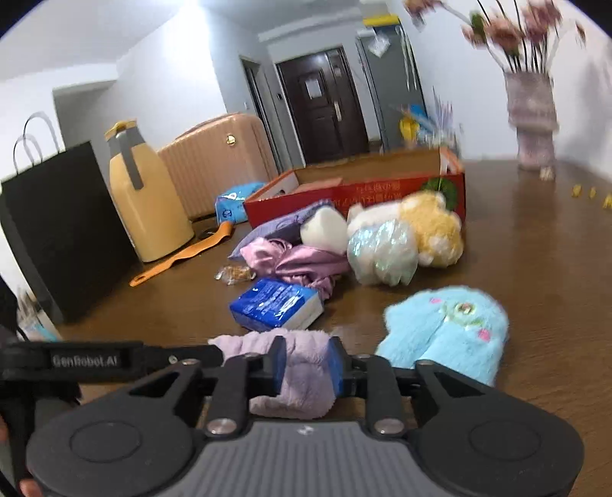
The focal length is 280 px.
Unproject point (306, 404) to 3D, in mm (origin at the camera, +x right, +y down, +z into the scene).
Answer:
(0, 63, 130)

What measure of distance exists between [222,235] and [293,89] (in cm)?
467.0

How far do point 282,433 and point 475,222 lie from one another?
0.38 m

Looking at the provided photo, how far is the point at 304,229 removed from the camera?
313 mm

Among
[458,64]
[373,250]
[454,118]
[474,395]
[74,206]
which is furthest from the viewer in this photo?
[454,118]

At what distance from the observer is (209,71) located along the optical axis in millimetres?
2223

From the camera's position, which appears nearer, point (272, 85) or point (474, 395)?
point (474, 395)

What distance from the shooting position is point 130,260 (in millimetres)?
580

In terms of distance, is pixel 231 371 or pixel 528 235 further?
pixel 528 235

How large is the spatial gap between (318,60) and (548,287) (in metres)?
4.97

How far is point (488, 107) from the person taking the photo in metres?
1.01

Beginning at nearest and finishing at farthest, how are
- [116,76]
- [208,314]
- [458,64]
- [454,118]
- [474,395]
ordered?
[474,395] < [208,314] < [458,64] < [454,118] < [116,76]

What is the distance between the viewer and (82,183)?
446mm

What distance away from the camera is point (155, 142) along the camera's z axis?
272.6cm

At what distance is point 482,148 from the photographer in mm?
1274

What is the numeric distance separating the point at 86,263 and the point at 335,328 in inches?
21.05

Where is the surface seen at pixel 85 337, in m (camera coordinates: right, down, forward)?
(-0.364, 0.100, 0.354)

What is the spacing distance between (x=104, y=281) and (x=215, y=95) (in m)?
2.67

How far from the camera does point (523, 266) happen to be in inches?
8.98

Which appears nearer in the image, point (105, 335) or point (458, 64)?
point (105, 335)

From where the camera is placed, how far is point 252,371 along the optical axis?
93 mm

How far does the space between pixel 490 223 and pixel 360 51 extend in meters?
3.02

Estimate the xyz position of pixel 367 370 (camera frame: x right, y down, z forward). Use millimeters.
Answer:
(20, 31, 89)
